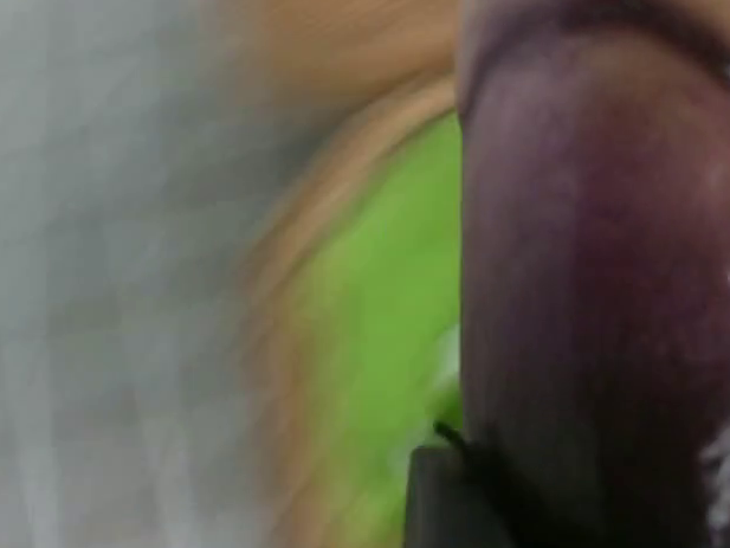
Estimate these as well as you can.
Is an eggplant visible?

yes

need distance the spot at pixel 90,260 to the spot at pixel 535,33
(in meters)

As the crow flies, the spot at pixel 90,260 to the spot at pixel 535,33 is 0.346 m.

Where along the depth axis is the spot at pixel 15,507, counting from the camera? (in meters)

The z-distance from the camera to the spot at pixel 15,507 is 0.384 m.

